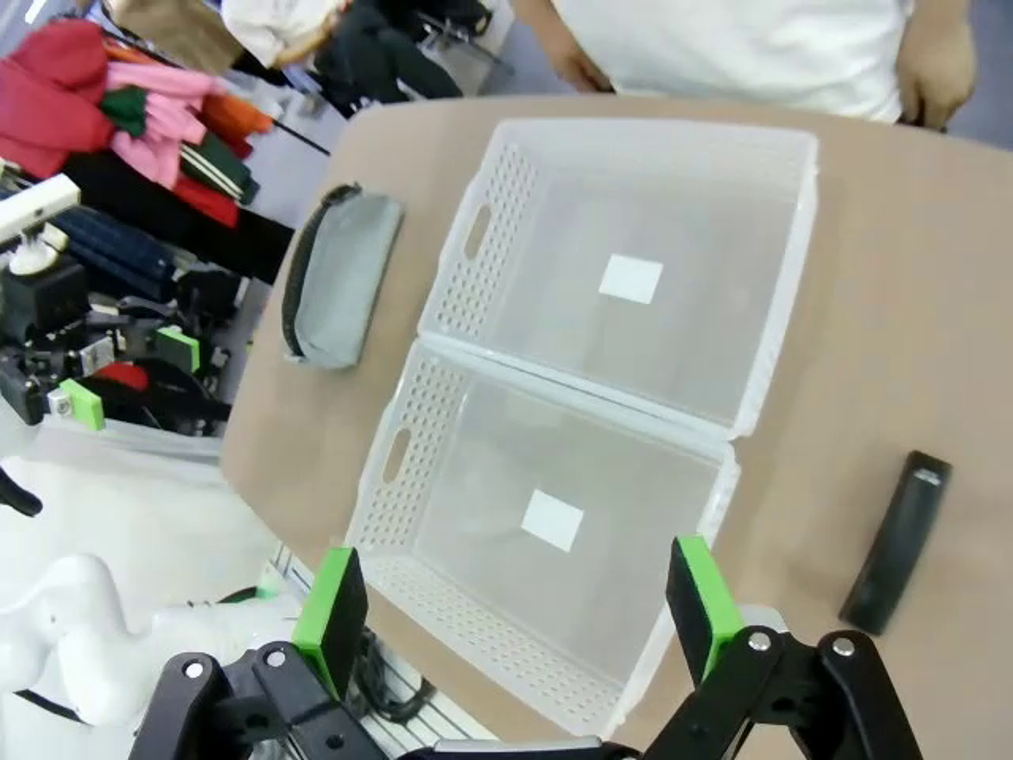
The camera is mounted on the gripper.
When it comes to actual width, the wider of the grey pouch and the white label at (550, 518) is the grey pouch.
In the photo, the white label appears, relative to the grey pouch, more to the right.
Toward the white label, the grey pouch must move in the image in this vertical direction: down.
